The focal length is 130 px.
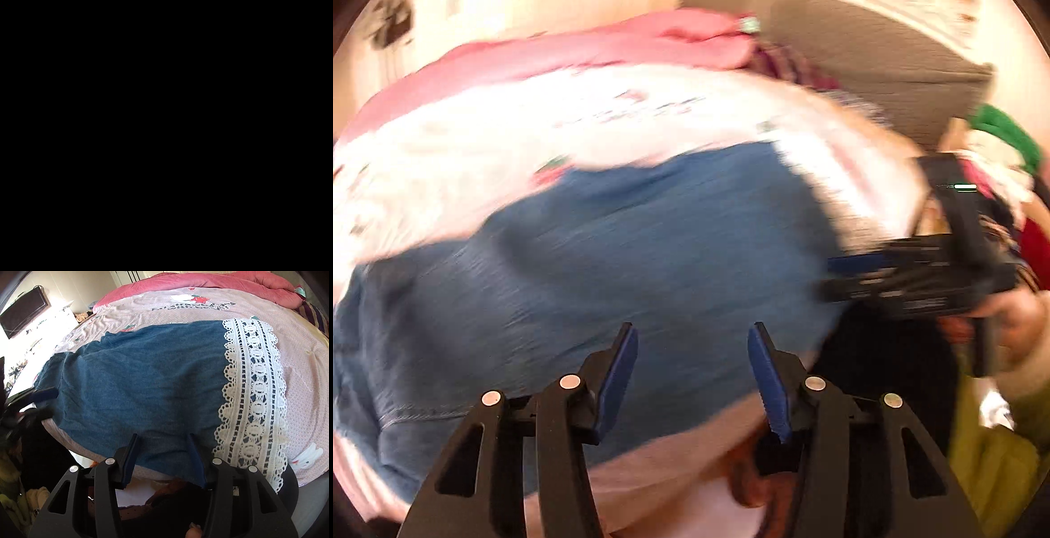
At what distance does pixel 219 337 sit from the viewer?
0.13m

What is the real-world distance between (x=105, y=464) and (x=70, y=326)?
6.395 ft

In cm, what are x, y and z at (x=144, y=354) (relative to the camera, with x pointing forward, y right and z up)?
(14.7, -2.4, 6.5)

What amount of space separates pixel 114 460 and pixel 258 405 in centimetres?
12.1

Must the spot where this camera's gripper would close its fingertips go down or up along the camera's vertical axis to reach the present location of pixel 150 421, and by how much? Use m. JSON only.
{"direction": "up", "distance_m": 0.023}

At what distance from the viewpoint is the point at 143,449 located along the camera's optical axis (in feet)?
0.36

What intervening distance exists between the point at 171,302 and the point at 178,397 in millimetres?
386

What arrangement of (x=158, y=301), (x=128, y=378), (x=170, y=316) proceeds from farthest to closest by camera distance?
(x=158, y=301) → (x=170, y=316) → (x=128, y=378)

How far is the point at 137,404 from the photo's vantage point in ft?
0.41

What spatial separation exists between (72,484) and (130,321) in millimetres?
391

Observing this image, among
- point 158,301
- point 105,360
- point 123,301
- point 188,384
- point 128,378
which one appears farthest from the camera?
point 123,301

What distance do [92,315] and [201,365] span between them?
118.7 cm

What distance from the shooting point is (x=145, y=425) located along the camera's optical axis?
0.12 metres

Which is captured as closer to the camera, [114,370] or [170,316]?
[114,370]

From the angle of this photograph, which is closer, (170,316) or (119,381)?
(119,381)

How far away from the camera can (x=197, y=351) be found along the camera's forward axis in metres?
0.13

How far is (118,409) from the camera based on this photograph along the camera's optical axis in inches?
5.06

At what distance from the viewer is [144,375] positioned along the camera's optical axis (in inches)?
5.29

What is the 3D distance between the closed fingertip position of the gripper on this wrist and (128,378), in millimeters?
81

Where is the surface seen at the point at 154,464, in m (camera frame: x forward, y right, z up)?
(0.108, -0.008, -0.054)

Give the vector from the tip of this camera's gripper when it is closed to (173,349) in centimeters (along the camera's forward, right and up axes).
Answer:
(1.0, 1.1, 10.4)

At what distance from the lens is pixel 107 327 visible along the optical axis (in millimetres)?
334

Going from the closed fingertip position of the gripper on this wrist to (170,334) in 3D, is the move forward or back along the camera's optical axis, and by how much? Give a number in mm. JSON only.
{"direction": "forward", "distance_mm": 20}

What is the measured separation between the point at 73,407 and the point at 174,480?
0.532 feet

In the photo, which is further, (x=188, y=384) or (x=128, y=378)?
(x=128, y=378)

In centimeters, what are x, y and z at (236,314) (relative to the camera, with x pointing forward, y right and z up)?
(18.8, 16.1, 20.4)

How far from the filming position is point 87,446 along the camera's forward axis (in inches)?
4.96
